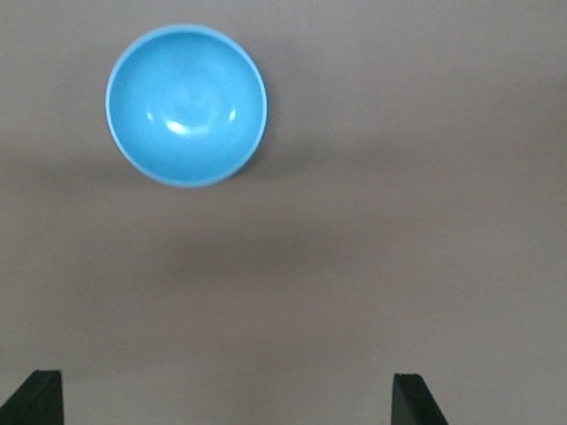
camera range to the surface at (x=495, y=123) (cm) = 53.1
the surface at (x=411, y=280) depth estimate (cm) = 57.5
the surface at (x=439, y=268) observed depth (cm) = 57.3
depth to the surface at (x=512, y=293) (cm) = 58.6
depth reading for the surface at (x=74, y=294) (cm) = 56.2
